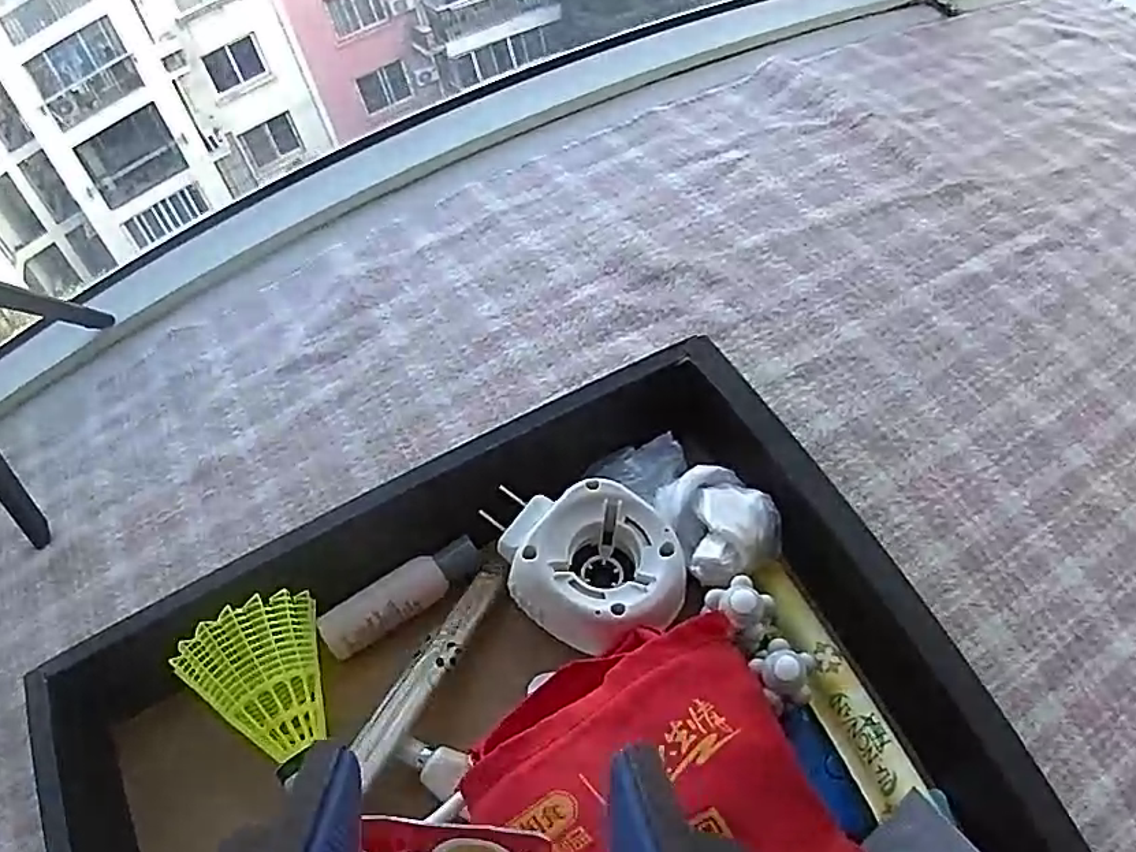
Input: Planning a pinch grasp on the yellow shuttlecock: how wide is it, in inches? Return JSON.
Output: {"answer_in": 2.2}
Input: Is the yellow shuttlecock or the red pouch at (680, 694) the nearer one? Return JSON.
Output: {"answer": "red pouch"}
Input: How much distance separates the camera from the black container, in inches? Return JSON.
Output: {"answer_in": 13.2}
